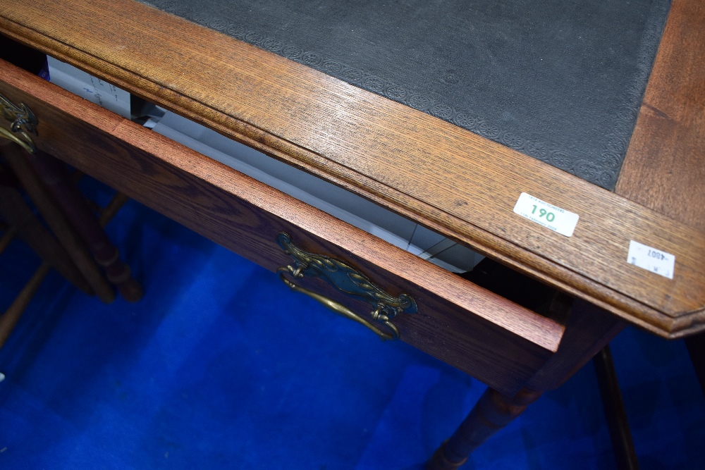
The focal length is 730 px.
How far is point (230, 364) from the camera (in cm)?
101.9
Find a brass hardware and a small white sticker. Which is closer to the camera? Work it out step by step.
Brass hardware: pixel (347, 287), depth: about 62.9 cm
Small white sticker: pixel (546, 214), depth: about 56.9 cm
Compare the depths: 56.9 < 62.9
Answer: small white sticker
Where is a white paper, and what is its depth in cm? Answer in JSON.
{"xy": [89, 87], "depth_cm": 69.5}
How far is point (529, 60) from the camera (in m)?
0.663
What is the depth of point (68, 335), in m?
1.030
